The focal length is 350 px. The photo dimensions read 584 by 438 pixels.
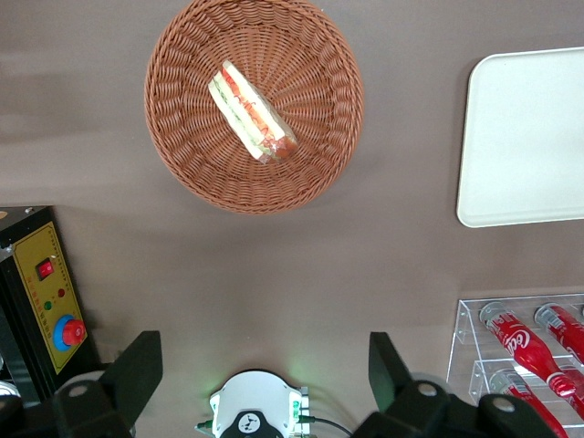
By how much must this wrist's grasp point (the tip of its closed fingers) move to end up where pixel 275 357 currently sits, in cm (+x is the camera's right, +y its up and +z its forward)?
(-2.6, -21.2, 53.7)

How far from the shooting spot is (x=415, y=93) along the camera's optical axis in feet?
1.708

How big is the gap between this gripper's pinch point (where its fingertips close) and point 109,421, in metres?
0.085

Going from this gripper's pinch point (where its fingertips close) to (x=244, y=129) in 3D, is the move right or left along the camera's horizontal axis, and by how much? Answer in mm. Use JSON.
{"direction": "left", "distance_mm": 49}

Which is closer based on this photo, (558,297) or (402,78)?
(402,78)

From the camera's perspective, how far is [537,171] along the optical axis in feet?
1.863

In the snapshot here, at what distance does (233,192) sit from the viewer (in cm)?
53.7

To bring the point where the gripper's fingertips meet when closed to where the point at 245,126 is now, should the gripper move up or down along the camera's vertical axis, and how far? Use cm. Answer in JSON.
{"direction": "up", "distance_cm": 17.1}

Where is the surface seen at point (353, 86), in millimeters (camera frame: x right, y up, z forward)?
(77, 179, 459)

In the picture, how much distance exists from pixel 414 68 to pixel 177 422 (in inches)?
32.29

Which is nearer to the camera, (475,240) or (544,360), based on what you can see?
(544,360)

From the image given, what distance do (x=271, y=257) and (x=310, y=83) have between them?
29.0cm

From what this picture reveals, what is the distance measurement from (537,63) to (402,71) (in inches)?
7.68

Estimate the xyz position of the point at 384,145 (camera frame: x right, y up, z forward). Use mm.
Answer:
(140, 121, 548)

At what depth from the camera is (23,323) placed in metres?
0.495

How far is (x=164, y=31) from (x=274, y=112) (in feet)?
0.544

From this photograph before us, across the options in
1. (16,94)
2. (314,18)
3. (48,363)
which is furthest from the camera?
(48,363)

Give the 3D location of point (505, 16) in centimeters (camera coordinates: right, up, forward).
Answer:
(29.0, 28.5, 48.5)

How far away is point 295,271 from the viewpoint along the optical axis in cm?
62.9

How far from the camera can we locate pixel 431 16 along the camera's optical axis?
0.483 metres

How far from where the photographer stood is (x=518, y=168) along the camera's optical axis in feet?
1.857

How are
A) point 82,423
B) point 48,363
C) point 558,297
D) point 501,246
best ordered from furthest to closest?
point 558,297
point 501,246
point 48,363
point 82,423

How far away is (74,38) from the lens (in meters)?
0.483

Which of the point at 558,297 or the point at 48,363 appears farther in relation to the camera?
the point at 558,297

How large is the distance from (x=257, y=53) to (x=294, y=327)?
473 mm

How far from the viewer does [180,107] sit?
0.508 meters

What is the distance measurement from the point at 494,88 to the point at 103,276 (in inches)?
27.77
